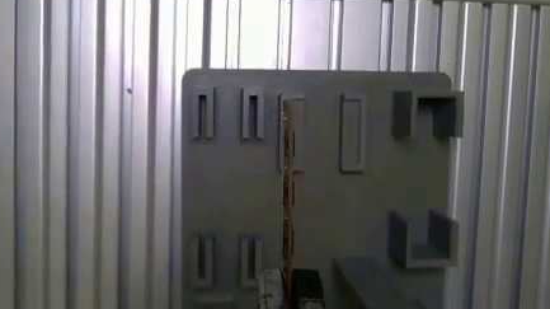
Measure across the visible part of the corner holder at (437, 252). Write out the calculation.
Real size ≈ 4.8 cm
Edges: (389, 239), (457, 239)
Size in the image = 457 - 389 = 68 px
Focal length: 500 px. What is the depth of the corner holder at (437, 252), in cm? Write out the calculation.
Distance from the camera = focal length * real size / size in the image = 500 * 4.8 / 68 = 35.3 cm
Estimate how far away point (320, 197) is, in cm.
38.3
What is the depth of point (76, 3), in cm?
37.5
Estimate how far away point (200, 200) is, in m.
0.378
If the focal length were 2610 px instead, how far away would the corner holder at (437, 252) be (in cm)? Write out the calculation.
Distance from the camera = focal length * real size / size in the image = 2610 * 4.8 / 68 = 184.2 cm
